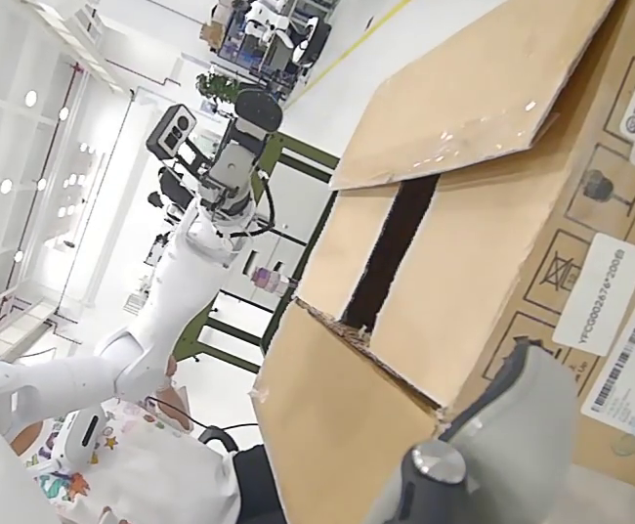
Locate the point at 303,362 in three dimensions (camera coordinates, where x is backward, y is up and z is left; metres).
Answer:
(-0.401, -0.087, 0.014)

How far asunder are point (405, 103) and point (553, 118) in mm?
191

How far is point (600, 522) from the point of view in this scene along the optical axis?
0.305 metres

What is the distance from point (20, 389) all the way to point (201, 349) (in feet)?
2.624

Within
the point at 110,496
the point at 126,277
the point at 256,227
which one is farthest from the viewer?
the point at 126,277

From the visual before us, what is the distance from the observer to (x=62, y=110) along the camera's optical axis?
6881 mm

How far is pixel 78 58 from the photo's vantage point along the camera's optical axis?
22.663 feet

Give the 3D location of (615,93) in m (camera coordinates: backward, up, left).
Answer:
(-0.223, 0.067, -0.118)

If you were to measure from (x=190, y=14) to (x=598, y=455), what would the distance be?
673.5 cm

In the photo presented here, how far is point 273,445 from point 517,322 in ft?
0.764

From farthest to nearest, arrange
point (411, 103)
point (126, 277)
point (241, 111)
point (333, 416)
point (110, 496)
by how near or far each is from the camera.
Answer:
point (126, 277) > point (110, 496) > point (241, 111) > point (411, 103) > point (333, 416)

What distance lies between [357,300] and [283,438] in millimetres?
129

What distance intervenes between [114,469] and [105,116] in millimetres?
7220

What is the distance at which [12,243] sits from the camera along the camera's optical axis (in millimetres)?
6536

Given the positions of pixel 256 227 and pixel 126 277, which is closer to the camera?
pixel 256 227

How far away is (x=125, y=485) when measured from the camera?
83.5 cm

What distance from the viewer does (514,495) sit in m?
0.078

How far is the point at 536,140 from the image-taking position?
0.827ft

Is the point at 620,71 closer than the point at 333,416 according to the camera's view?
Yes

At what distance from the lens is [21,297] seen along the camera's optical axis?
21.447 feet

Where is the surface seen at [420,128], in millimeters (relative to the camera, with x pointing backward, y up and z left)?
(-365, 91, -68)

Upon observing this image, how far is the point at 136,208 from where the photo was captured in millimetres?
6812

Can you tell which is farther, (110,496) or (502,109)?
(110,496)
